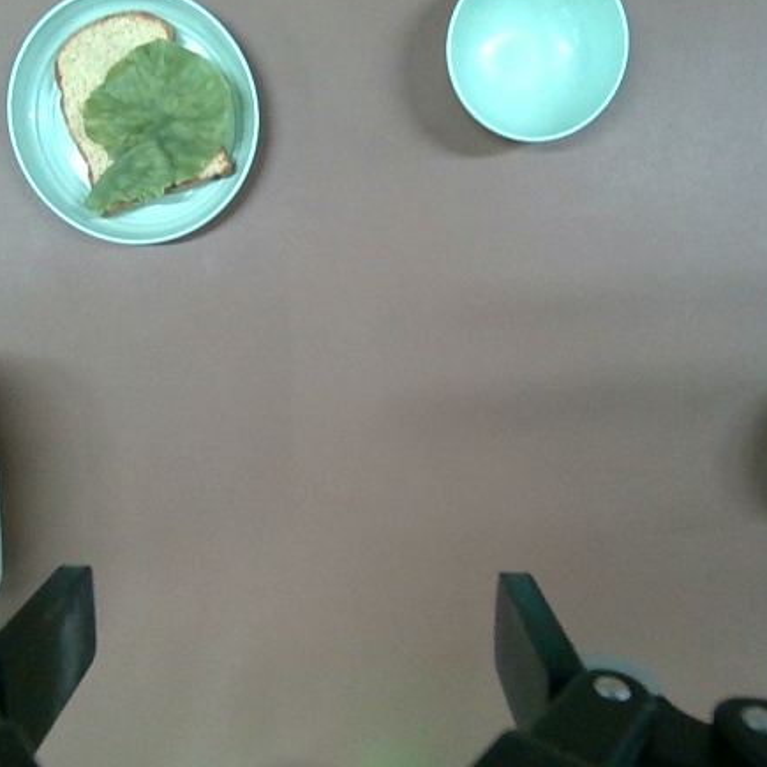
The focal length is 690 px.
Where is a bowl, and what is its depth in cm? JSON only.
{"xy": [538, 39], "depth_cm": 54.4}
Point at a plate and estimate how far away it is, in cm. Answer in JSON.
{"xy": [53, 166], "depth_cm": 55.9}
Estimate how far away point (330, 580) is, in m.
0.635
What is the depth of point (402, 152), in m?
0.569
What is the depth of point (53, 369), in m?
0.601
